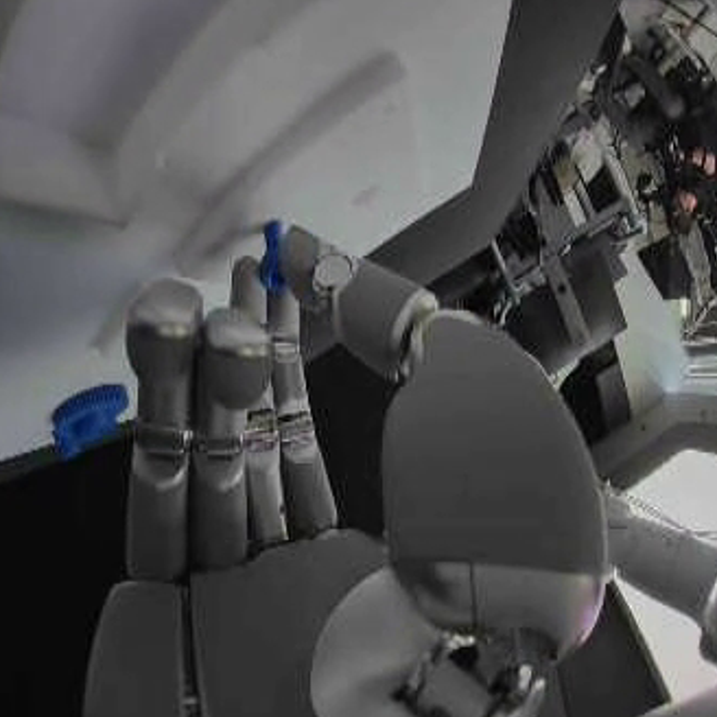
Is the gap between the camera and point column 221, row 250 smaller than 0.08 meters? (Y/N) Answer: N
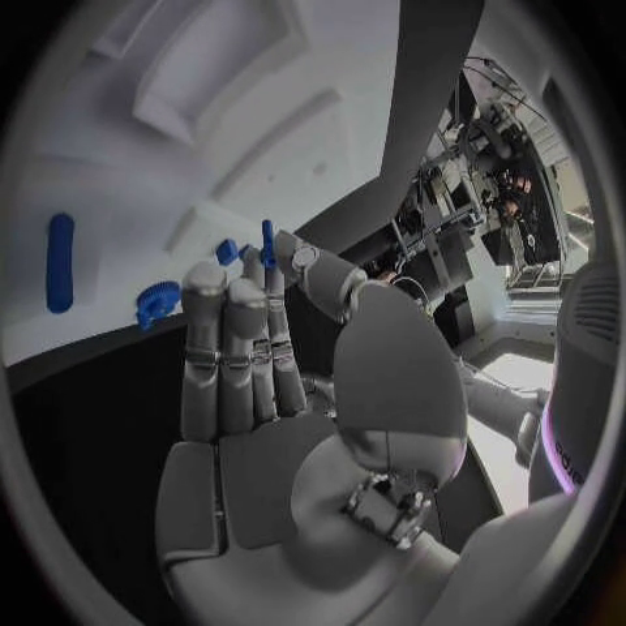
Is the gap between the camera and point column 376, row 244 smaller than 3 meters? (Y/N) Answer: Y
